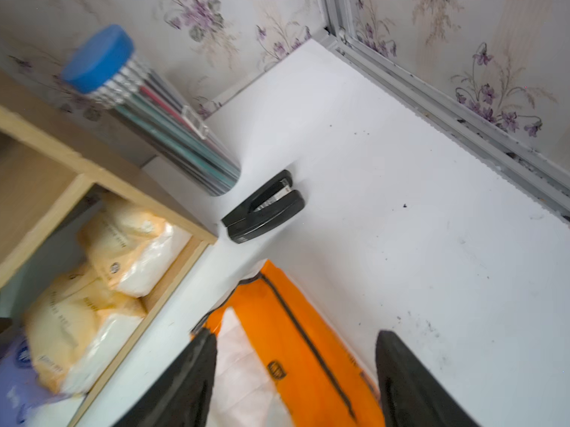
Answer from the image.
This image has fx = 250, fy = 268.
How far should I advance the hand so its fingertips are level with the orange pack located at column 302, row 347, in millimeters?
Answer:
57 mm.
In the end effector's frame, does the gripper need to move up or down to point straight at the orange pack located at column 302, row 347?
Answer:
Down.
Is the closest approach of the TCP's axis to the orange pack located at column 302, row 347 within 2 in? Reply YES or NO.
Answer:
NO.
